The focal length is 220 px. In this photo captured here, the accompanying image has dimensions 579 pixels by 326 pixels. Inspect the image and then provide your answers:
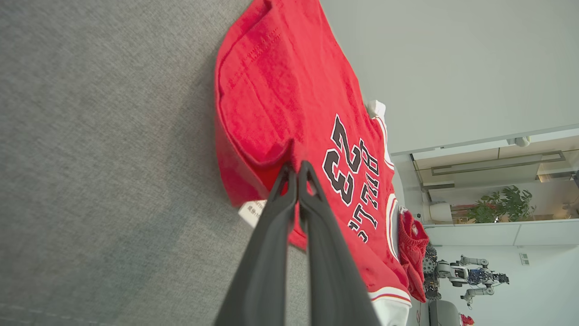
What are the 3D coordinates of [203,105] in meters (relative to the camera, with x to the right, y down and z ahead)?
(-0.053, -0.032, 0.135)

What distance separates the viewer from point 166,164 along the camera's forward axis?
12.0 centimetres

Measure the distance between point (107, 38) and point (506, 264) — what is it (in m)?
4.54

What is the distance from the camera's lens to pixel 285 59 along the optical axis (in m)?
0.18

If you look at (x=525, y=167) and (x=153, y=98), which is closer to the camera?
(x=153, y=98)

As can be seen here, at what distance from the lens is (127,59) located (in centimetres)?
10.6

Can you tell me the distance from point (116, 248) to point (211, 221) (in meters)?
0.05

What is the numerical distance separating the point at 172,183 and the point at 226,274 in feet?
0.24

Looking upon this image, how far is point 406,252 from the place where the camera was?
0.45 metres

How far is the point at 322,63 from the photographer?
0.27 metres

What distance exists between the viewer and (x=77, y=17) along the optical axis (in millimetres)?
91

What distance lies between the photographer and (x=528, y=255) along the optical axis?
2.91 metres

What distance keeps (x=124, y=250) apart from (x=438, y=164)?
4.62 m

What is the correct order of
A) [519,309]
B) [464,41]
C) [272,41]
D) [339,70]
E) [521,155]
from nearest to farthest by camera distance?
[272,41] < [339,70] < [464,41] < [519,309] < [521,155]

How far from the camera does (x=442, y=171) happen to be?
12.856ft

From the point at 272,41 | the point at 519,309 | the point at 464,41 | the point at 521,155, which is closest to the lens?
the point at 272,41

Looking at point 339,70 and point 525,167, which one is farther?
point 525,167

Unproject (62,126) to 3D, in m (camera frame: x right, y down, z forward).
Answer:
(-0.097, -0.013, 0.089)

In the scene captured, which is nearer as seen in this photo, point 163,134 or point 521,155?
point 163,134

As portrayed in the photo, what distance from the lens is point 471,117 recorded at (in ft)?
2.53

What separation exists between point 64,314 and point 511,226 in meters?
4.30

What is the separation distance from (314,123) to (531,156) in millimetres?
4719

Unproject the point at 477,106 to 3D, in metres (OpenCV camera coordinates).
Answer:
(0.644, -0.177, 0.734)
